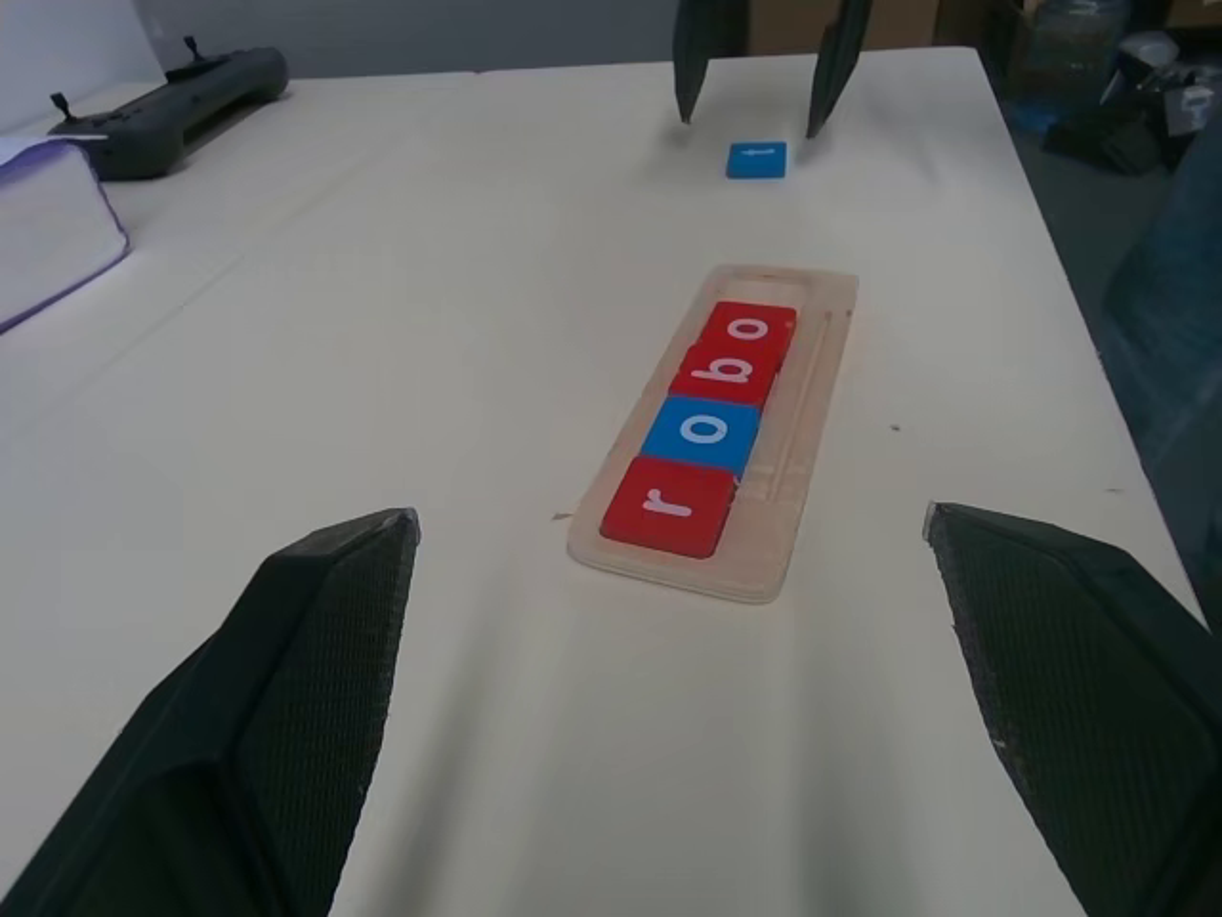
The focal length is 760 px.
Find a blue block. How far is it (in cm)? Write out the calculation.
Pixel: (697, 430)
Opposite edges: (655, 419), (753, 444)
Size in pixels = sqrt((753 - 655)^2 + (444 - 419)^2) = 101 px
Actual size ≈ 3.6 cm
Distance = focal length * actual size / size in pixels = 760 * 3.6 / 101 = 27.1 cm
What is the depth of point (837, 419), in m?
0.28
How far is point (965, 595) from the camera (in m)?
0.09
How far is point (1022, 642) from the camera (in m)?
0.08
